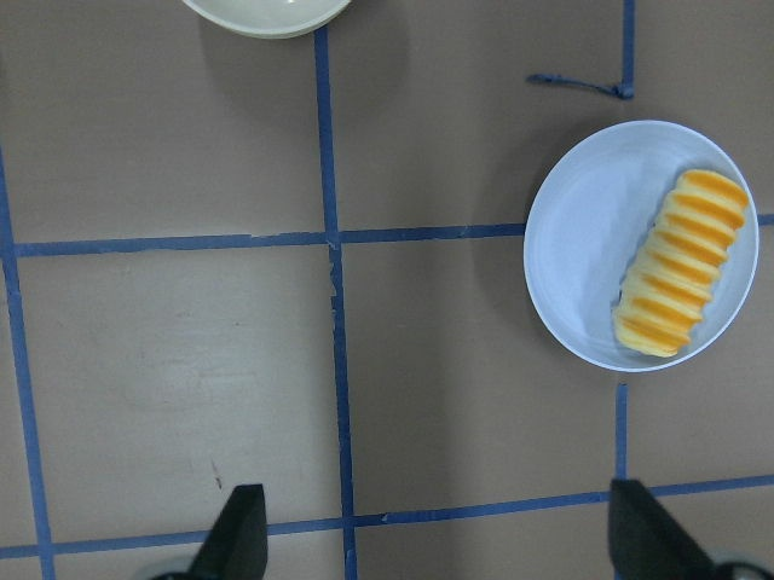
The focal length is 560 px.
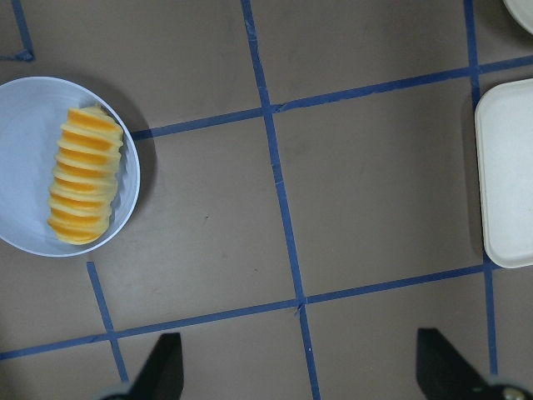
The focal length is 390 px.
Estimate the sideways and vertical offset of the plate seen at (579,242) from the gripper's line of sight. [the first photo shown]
right 6 inches, then up 3 inches
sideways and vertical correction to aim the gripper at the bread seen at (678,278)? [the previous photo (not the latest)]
right 8 inches, then up 1 inch
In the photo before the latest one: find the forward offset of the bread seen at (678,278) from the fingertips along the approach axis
11 inches
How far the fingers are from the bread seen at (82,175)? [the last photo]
13 inches
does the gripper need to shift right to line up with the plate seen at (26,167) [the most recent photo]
no
